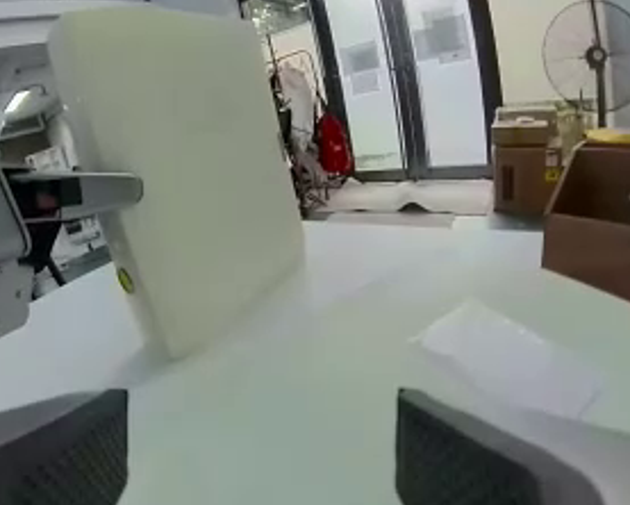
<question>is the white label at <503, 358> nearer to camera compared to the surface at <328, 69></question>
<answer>Yes.</answer>
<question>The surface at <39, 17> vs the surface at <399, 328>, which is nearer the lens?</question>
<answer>Of the two, the surface at <39, 17> and the surface at <399, 328>, the one nearest the camera is the surface at <399, 328>.</answer>
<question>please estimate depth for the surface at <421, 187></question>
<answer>The camera's distance to the surface at <421, 187> comes out to 11 ft.</answer>
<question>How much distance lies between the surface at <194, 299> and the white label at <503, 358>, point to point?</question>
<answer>A string stretched from the surface at <194, 299> to the white label at <503, 358> would measure 1 ft.</answer>
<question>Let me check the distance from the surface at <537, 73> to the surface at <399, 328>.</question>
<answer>The surface at <537, 73> and the surface at <399, 328> are 11 ft apart.</answer>
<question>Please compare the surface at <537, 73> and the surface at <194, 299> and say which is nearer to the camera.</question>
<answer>Of the surface at <537, 73> and the surface at <194, 299>, the one in front from the camera's view is the surface at <194, 299>.</answer>
